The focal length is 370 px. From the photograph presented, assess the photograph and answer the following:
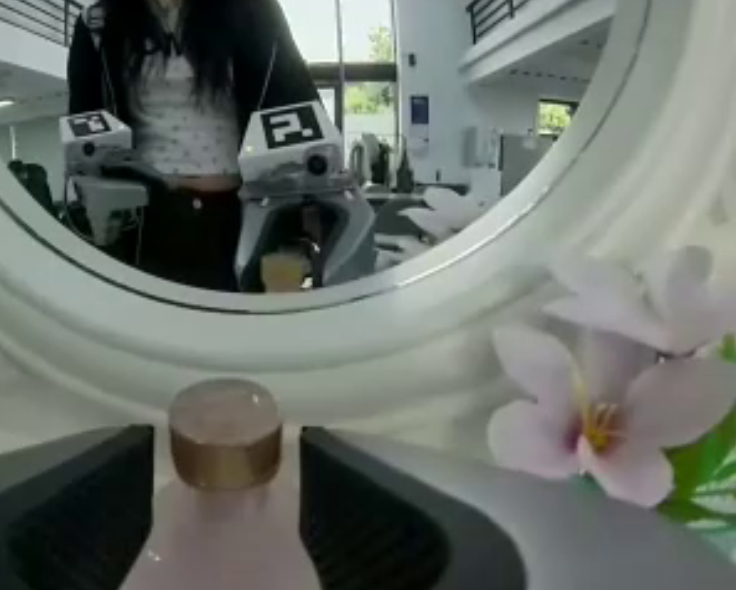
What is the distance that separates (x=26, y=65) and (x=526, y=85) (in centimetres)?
708.2

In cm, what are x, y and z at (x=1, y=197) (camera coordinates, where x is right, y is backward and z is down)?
(-19.2, -13.1, -4.9)

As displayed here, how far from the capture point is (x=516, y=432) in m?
0.10

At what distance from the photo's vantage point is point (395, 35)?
5.17 meters

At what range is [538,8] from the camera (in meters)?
3.73

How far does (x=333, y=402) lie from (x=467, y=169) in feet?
21.30

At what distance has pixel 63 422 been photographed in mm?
146

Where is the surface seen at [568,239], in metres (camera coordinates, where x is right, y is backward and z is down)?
(0.071, -0.134, -0.017)

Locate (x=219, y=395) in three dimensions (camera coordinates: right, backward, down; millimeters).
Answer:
(-40, -99, 29)

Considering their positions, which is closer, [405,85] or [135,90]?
[135,90]

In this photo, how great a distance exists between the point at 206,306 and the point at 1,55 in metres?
5.20

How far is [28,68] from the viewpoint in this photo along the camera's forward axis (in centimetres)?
274.5

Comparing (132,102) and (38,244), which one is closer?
(38,244)

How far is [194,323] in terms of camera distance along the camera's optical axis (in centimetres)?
15.0

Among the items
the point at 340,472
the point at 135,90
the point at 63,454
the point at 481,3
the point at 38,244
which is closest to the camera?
the point at 63,454

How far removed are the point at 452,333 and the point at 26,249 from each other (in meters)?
0.20

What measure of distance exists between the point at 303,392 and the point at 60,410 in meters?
0.13

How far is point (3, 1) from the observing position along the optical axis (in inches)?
78.50

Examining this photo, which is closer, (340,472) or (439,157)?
(340,472)

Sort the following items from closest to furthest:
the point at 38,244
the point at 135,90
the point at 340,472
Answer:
the point at 340,472 < the point at 38,244 < the point at 135,90

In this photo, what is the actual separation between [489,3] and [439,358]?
20.994ft

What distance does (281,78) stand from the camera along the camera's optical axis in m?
0.53

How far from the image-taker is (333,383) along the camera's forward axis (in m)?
0.14
